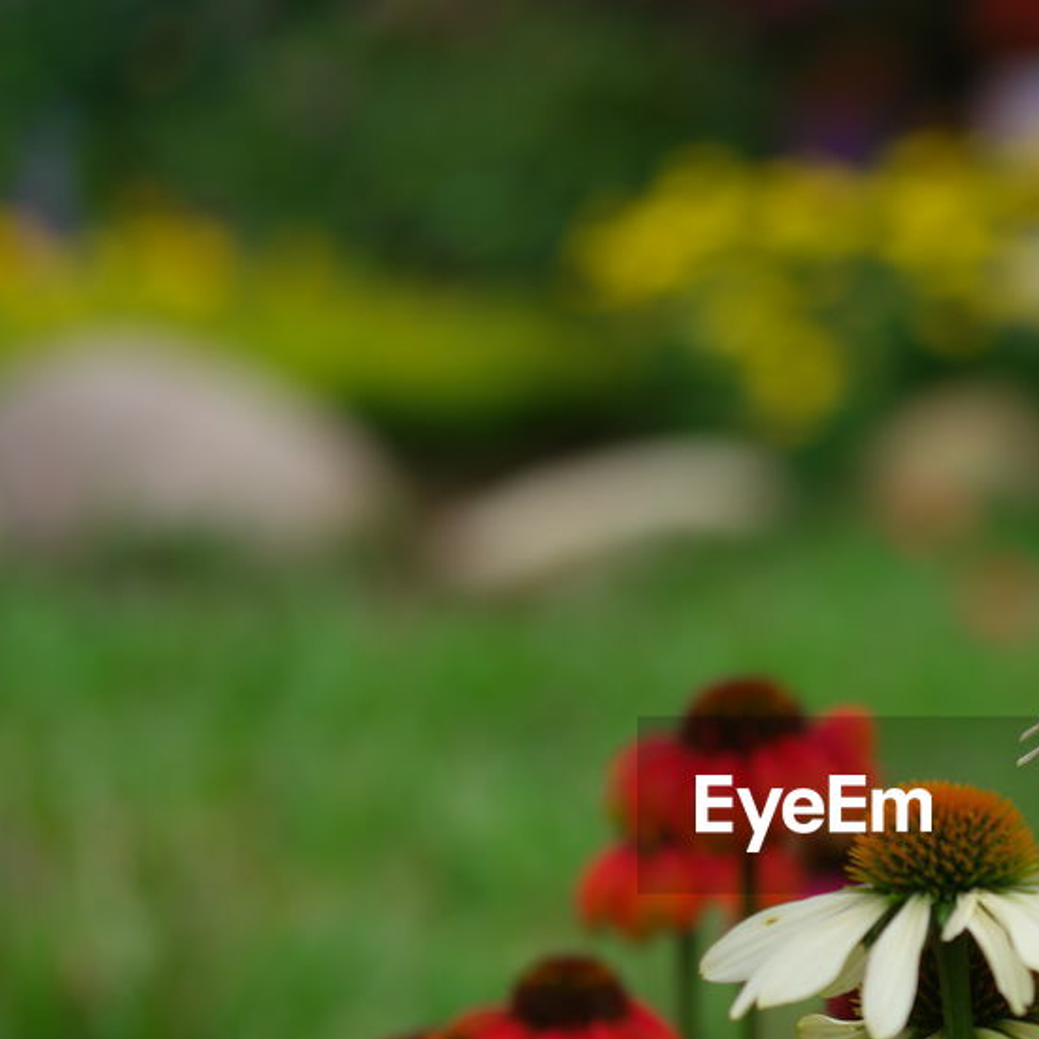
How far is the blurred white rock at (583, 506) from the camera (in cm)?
469.9
